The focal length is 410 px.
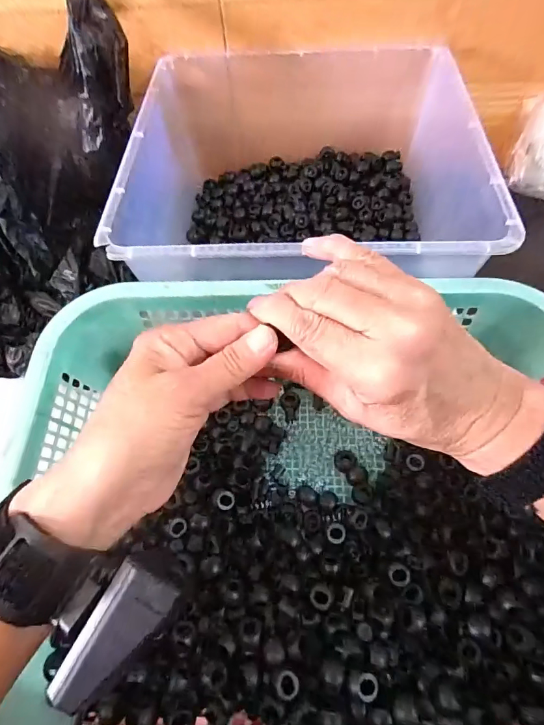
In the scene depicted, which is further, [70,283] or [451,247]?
[70,283]

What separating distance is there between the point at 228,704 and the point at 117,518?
5.50 inches

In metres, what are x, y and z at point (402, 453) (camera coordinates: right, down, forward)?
(0.106, 0.074, 0.336)

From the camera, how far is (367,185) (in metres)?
0.48

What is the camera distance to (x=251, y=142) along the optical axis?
1.675 ft

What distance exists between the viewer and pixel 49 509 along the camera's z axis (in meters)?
0.18

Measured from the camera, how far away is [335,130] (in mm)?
489

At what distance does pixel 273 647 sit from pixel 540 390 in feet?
0.70

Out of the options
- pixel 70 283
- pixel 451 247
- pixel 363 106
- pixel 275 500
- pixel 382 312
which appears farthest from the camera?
pixel 363 106

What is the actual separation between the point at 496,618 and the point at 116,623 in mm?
234

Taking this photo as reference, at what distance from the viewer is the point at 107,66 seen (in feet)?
1.23

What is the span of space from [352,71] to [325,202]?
0.439ft

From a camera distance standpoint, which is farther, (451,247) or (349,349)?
(451,247)

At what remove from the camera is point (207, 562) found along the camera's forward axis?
282 mm

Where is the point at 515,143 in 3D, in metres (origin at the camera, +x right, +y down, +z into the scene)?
(0.293, -0.264, 0.496)

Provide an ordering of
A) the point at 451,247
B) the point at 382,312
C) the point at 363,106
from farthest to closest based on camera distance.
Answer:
1. the point at 363,106
2. the point at 451,247
3. the point at 382,312

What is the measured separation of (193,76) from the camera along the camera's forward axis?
0.45 meters

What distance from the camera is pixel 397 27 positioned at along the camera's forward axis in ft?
1.38

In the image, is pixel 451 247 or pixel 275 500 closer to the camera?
pixel 451 247

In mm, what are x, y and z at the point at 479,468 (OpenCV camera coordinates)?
(102, 52, 202)

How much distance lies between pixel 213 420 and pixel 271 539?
0.11 m

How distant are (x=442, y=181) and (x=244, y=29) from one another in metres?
0.26

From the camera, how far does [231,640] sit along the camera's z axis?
26.0cm
